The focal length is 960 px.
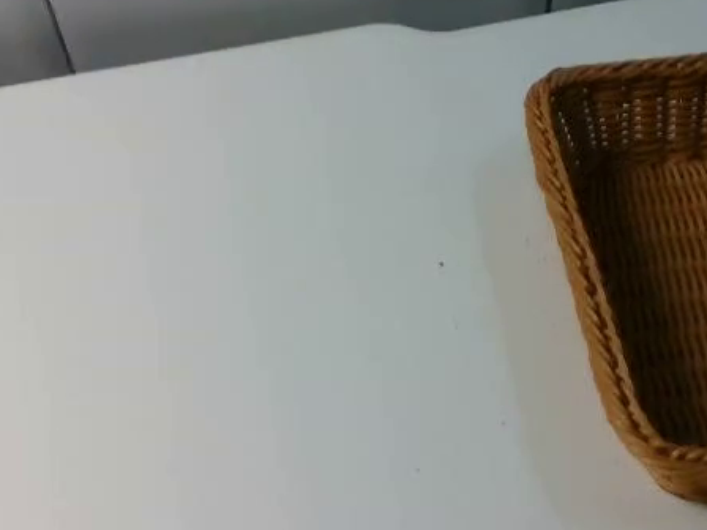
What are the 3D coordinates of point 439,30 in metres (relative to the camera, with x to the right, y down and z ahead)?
(0.074, -0.200, 0.843)

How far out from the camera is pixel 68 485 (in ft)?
1.63

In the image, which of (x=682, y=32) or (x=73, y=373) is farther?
(x=682, y=32)

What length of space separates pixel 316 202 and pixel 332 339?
119mm

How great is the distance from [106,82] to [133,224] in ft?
0.54

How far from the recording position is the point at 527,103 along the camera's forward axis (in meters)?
0.59

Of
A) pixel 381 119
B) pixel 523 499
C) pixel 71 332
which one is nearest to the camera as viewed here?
pixel 523 499

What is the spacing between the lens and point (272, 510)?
475 mm

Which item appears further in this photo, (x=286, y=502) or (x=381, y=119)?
(x=381, y=119)

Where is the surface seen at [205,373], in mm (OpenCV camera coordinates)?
(-82, 60, 540)

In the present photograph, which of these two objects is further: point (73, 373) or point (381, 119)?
point (381, 119)

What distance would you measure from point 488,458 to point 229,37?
1.564ft

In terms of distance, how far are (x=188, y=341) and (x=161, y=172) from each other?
0.16 m

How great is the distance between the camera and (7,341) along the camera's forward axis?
22.44 inches

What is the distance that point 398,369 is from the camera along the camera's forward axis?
20.87 inches

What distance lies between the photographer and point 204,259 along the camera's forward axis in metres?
0.60

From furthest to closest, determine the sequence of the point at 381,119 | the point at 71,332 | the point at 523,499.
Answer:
the point at 381,119, the point at 71,332, the point at 523,499

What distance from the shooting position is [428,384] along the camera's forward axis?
1.710 feet

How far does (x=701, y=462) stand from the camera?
0.41 meters

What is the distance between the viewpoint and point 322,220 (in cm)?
62.1

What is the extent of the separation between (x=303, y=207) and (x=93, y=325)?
0.15 meters

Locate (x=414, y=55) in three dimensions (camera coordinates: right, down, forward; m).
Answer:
(0.046, -0.158, 0.744)

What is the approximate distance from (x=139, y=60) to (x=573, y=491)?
1.784 feet
